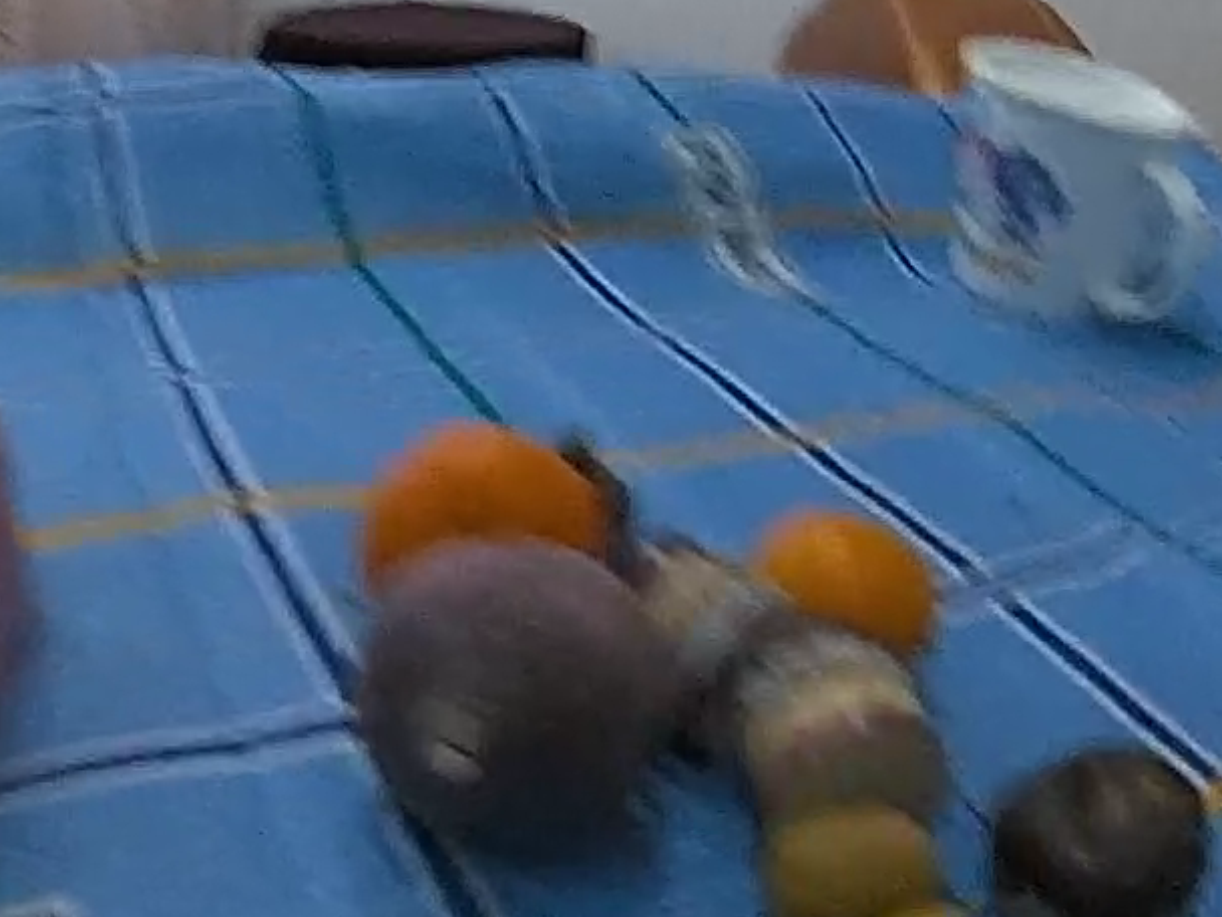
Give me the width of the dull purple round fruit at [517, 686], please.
0.048 m

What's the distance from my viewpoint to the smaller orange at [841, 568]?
0.231 m

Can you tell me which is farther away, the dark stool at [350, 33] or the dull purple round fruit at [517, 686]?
The dark stool

